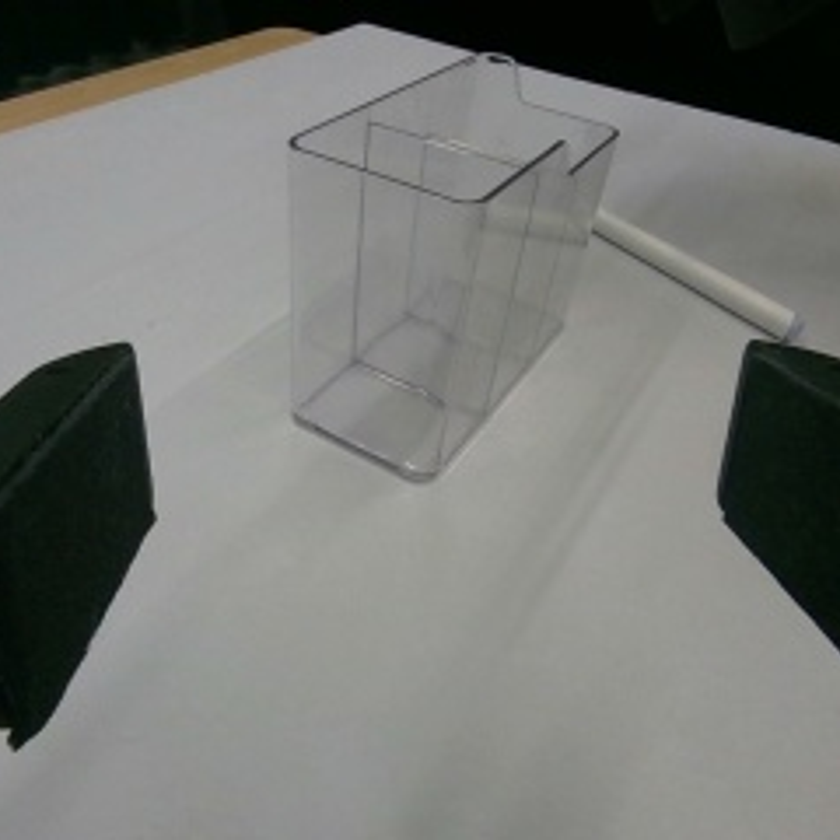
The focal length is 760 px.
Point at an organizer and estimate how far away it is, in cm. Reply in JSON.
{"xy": [439, 292], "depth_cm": 21.3}
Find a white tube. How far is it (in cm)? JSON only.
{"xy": [712, 285], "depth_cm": 36.0}
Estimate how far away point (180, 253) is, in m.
0.364
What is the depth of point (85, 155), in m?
0.439
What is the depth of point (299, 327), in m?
0.246
